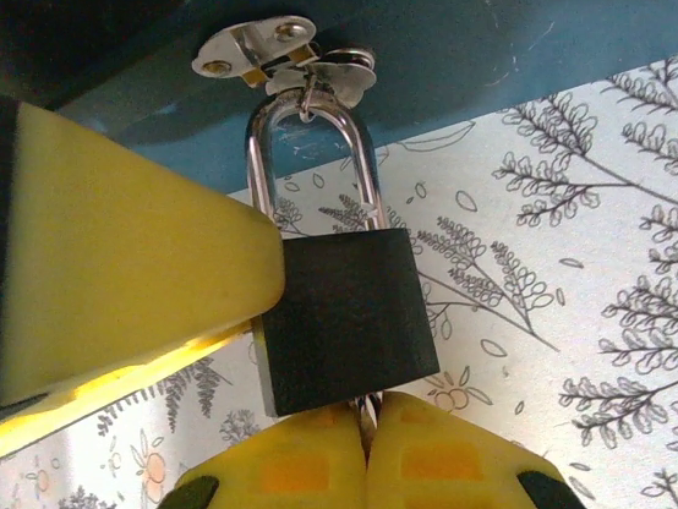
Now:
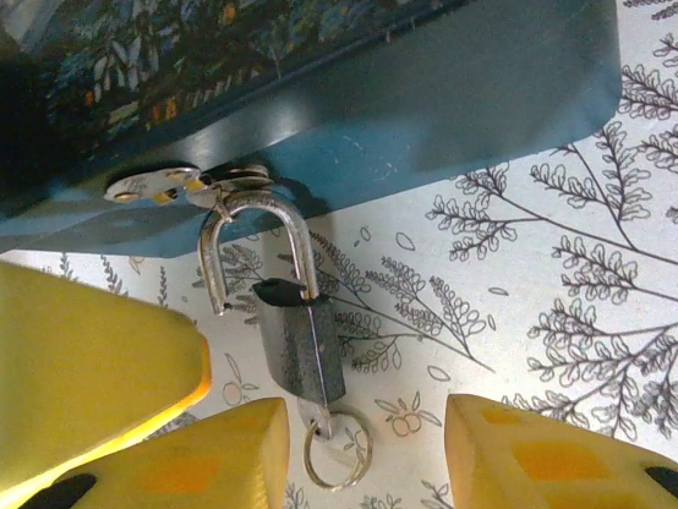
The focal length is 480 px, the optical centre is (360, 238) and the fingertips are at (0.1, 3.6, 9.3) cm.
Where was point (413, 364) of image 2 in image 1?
[464, 335]
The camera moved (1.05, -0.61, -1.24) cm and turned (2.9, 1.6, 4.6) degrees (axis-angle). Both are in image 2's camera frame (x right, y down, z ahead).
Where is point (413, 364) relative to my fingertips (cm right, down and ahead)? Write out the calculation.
In image 1: (464, 335)
Lens distortion: small
Without the rotation = (464, 335) rotated by (-2.9, -1.6, -4.6) degrees = (460, 352)
Disparity in x = 460 − 413 = 47 px
Pixels from centre = 460 − 360 = 100 px
Depth = (focal length × move right − pixels from centre × move ahead) ÷ disparity = (480 × 1.05 − 100 × (-1.24)) ÷ 47 = (504 − (-124)) ÷ 47 = 628 ÷ 47 = 13.4 cm
Right of the camera = (x − centre x) × depth ÷ focal length = (413 − 360) × 13.4 ÷ 480 = 1.5 cm
Down from the camera = (y − centre y) × depth ÷ focal length = (364 − 238) × 13.4 ÷ 480 = 3.5 cm
Offset = (right, down, depth) − fingertips = (1.5, 3.5, 13.4) − (0.1, 3.6, 9.3) = (1.4, -0.1, 4.1) cm
Would closing now pinch that exact spot? no
